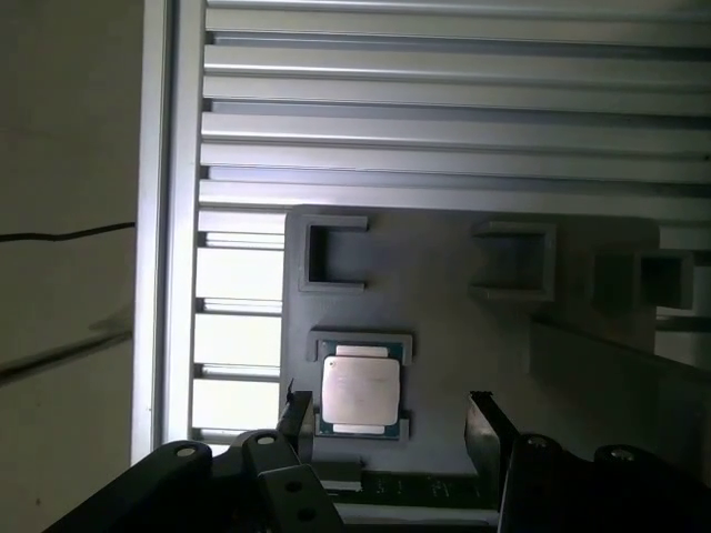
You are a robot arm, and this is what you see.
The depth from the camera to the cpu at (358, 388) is 24.0 cm.
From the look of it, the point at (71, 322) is 109.4 cm from the camera.
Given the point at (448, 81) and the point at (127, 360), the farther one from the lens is the point at (127, 360).
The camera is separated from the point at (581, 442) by 25.5 cm.
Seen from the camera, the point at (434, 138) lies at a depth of 25.8 cm.
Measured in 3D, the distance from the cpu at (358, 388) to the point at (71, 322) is 111.7 cm.
